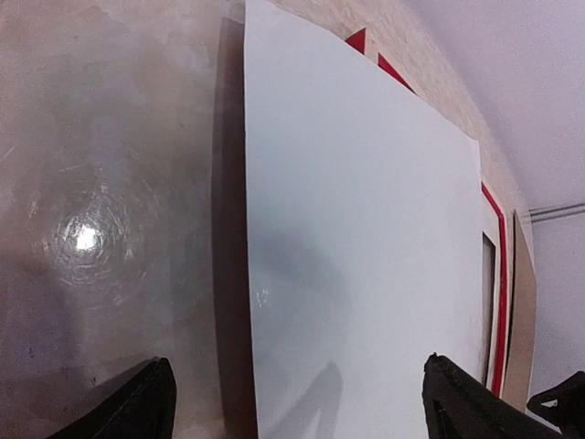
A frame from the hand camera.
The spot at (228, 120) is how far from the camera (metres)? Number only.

0.134

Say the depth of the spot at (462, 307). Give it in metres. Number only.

0.254

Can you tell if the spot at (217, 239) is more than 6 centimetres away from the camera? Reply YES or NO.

YES.

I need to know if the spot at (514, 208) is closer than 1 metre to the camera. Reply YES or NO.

YES.

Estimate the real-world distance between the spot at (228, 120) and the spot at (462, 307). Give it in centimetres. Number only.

24.8

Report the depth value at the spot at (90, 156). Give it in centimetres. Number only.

9.3

